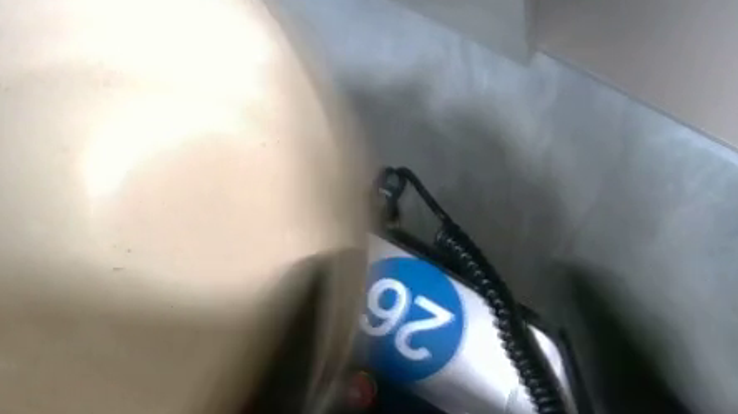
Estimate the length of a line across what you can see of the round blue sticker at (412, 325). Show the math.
Actual size ≈ 10.5 cm
Endpoints: (412, 258), (412, 381)
Size in the image = 381 - 258 = 123 px
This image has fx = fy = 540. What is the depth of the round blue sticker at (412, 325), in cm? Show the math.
Distance = focal length × actual size / size in the image = 540 × 10.5 / 123 = 46.1 cm
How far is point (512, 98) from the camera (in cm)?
61.3
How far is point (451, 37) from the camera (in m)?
0.61
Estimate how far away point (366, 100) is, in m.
0.66
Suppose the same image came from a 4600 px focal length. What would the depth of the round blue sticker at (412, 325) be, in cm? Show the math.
Distance = focal length × actual size / size in the image = 4600 × 10.5 / 123 = 392.7 cm
